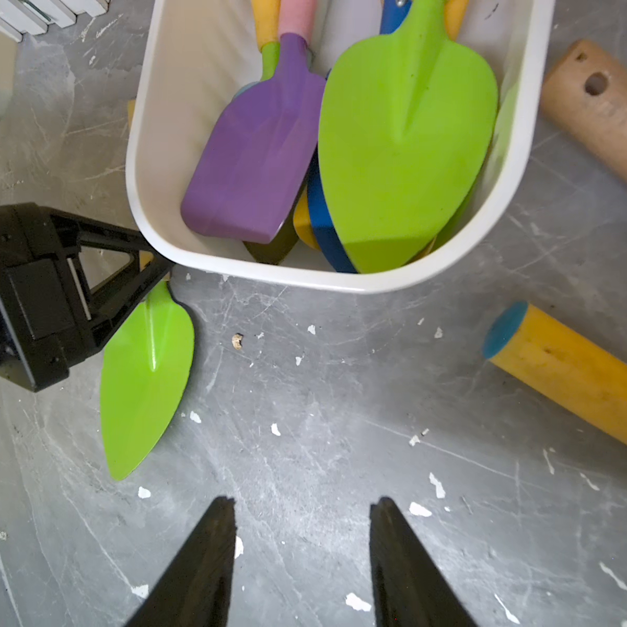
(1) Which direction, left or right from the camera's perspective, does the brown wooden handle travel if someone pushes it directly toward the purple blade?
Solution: Left
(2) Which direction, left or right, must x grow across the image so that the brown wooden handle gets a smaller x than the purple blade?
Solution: Left
